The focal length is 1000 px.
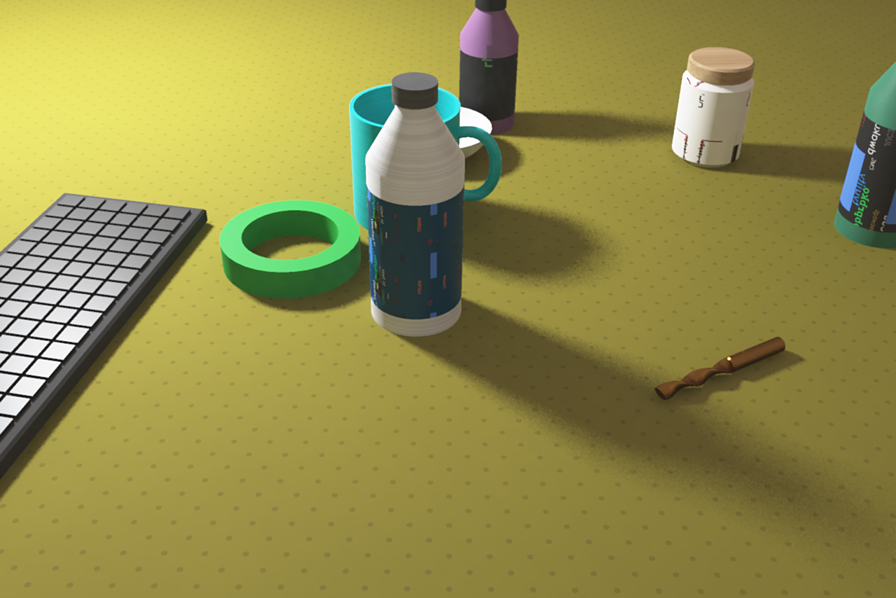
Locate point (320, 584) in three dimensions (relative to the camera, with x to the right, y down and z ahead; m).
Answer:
(-0.068, 0.153, 0.534)

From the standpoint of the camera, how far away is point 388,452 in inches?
24.30

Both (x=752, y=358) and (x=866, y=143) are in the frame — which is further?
(x=866, y=143)

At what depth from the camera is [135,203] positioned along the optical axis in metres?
0.83

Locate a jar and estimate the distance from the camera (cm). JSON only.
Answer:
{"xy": [713, 106], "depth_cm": 89.8}

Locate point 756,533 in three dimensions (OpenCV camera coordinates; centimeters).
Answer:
(17.5, 13.3, 56.7)

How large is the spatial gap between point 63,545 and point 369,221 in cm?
28.2

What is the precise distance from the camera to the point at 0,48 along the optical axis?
116.4 cm

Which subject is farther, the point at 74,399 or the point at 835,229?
the point at 835,229

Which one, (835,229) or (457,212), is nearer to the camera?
(457,212)

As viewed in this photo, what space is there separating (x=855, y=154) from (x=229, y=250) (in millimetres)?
507

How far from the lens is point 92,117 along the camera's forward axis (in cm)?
101.1

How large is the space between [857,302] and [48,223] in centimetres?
63.9

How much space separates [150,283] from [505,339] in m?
0.27

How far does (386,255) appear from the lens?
684 millimetres

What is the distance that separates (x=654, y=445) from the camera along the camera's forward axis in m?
0.63

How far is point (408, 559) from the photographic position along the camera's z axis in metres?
0.55

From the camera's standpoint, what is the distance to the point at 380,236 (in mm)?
679
